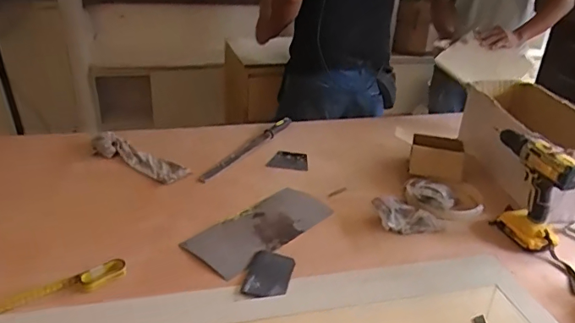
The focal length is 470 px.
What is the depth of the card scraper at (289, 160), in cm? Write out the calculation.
Edge pixels: (265, 164), (307, 169)
Real size ≈ 11.4 cm
Size in the image = √((307 − 265)² + (169 − 164)²) = 42 px
Distance from the camera = focal length × real size / size in the image = 470 × 11.4 / 42 = 127.6 cm
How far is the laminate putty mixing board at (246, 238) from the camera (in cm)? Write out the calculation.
Edge pixels: (203, 262), (318, 199)
Real size ≈ 27.3 cm
Size in the image = √((318 − 203)² + (262 − 199)²) = 131 px
Distance from the camera = focal length × real size / size in the image = 470 × 27.3 / 131 = 97.9 cm
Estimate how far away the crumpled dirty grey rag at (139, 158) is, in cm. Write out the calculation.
Edge pixels: (92, 137), (182, 177)
Real size ≈ 25.5 cm
Size in the image = √((182 − 92)² + (177 − 137)²) = 98 px
Distance from the camera = focal length × real size / size in the image = 470 × 25.5 / 98 = 122.3 cm
